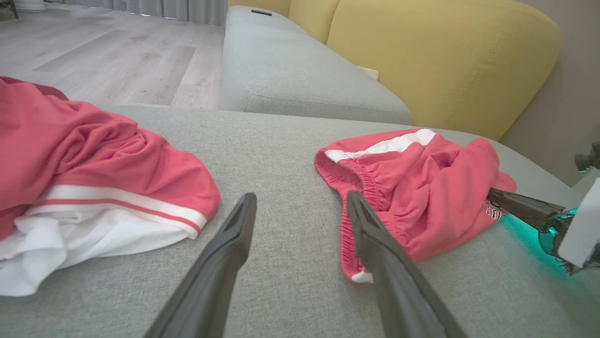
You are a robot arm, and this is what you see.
Q1. Which is more close to camera, the shorts at (422,187) or the spot at (148,178)? Use a full sentence.
A1. Of the shorts at (422,187) and the spot at (148,178), nearest the camera position is the spot at (148,178).

Q2. Please report the distance between the lens and the spot at (184,26). Use a full sentence.
A2. In this image, the depth of the spot at (184,26) is roughly 255.7cm.

Q3. What's the camera depth reading for the spot at (292,45)? Use a full sentence.
A3. The distance from the camera to the spot at (292,45) is 90.9cm.

Q4. For this image, is the spot at (130,228) less than 30cm away from the camera?
A4. yes

Q5. Tell me the distance from the viewpoint to the spot at (270,275). Use a full sentence.
A5. The picture puts the spot at (270,275) at a depth of 16.2cm.

Q6. What's the depth of the spot at (469,254) in this frame? Use a full sentence.
A6. Measured from the camera, the spot at (469,254) is 21.6cm away.

Q7. How far away does the spot at (285,189) sit from the point where this was shot? Use a full sentence.
A7. Judging by eye, the spot at (285,189) is 22.8cm from the camera.

